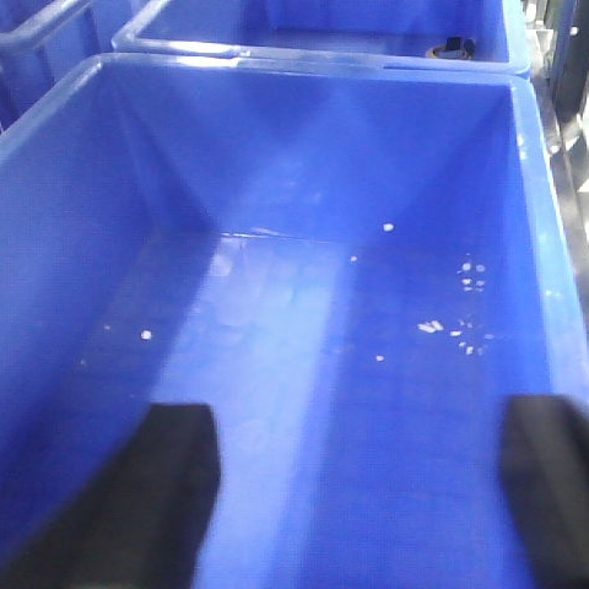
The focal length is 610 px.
Question: Does the end effector need a leftward or rightward shift to align with the bin seen at (322, 244)?
Answer: left

Question: From the fingertips, how far forward (along the gripper axis) is the bin seen at (322, 244) in mm? A rough figure will do. Just the number.
Answer: 436

